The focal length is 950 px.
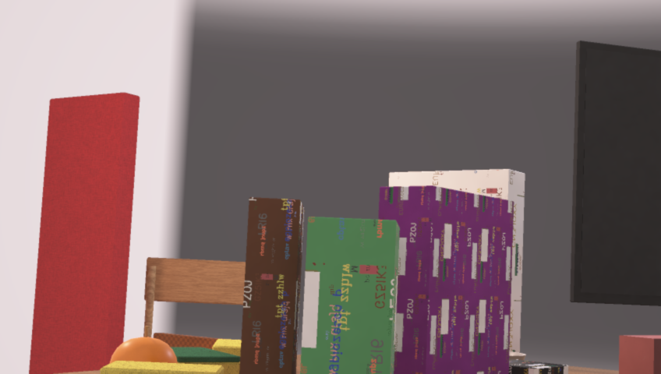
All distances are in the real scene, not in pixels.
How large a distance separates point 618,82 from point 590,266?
8.88 inches

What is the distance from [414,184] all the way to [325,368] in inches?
34.10

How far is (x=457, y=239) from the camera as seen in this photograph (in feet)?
2.859

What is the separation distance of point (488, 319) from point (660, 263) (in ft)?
1.097

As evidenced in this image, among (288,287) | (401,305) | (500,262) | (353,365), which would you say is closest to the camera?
(353,365)

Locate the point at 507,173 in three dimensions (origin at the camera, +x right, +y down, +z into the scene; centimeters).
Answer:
(26.4, -2.0, 141.4)

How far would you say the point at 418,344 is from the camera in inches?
32.75

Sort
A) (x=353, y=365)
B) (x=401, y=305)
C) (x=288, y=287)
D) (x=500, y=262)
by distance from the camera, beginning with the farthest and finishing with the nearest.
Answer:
1. (x=500, y=262)
2. (x=401, y=305)
3. (x=288, y=287)
4. (x=353, y=365)

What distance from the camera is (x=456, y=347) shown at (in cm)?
86.6

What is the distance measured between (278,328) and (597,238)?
0.535 m

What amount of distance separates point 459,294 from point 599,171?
0.343m

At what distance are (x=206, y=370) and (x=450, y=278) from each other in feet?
0.774

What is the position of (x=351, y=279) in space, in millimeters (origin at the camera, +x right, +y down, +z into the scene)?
(15, 65, 667)

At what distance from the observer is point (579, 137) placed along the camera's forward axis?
1.121 metres

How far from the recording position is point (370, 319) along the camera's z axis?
663 millimetres

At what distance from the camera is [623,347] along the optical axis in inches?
51.08

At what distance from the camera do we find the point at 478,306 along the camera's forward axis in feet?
2.947

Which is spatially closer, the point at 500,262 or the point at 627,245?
the point at 500,262

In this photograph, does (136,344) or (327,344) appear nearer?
(327,344)

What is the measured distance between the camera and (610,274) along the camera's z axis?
1118mm

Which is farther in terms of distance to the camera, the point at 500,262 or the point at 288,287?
the point at 500,262

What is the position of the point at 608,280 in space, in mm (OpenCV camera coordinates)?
(328, 110, 1117)

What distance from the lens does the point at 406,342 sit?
0.840 meters
